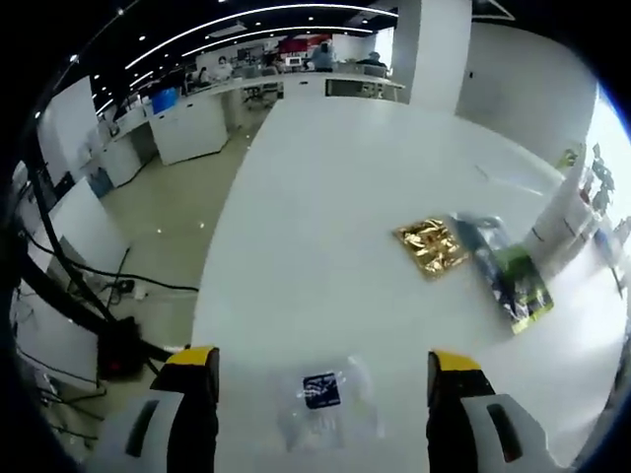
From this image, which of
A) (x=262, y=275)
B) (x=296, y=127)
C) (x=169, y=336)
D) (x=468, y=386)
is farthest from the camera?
(x=169, y=336)

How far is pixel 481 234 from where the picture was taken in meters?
0.210

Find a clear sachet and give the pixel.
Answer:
[325,396]

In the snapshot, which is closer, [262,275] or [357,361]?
[357,361]

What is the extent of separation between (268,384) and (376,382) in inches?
3.01

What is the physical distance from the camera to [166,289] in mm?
1006

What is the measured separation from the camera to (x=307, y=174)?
27.3 centimetres

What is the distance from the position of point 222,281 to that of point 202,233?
1344 mm

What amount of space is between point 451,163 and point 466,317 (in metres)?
0.320

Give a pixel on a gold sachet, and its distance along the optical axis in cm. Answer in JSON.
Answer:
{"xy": [431, 246], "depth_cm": 19.7}

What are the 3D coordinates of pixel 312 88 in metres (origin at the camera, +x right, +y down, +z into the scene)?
(-0.122, -1.588, 1.478)

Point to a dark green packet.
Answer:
(511, 273)

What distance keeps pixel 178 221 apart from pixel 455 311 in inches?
69.34

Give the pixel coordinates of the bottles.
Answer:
(564, 223)

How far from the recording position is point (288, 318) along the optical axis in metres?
0.156

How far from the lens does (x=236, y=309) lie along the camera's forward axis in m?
0.159

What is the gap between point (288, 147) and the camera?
13.08 inches

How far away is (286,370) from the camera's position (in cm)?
13.3

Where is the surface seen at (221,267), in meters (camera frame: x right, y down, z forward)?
(-0.099, 0.010, 0.183)

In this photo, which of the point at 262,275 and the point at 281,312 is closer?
the point at 281,312

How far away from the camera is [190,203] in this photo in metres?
1.453
